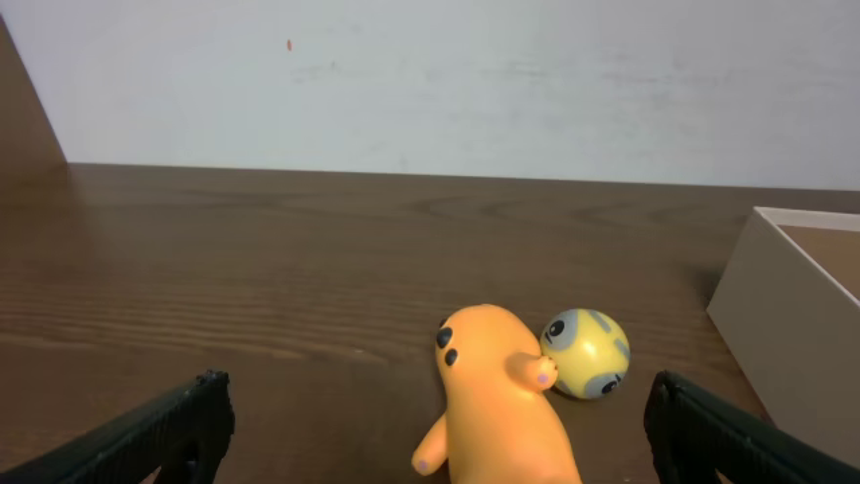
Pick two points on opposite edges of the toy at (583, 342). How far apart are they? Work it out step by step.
Real span: about 5.7 cm
Edge pixels: (570, 310), (604, 394)
Apparent span = sqrt((604 - 570)^2 + (394 - 310)^2) = 91 px
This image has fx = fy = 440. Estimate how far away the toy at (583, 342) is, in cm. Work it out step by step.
Depth = focal length * real span / apparent span = 440 * 5.7 / 91 = 27.6 cm
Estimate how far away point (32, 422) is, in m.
0.27
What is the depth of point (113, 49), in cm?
53.4
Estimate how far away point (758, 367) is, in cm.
29.2
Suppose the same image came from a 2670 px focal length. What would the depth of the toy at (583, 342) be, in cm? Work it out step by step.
Depth = focal length * real span / apparent span = 2670 * 5.7 / 91 = 167.2 cm
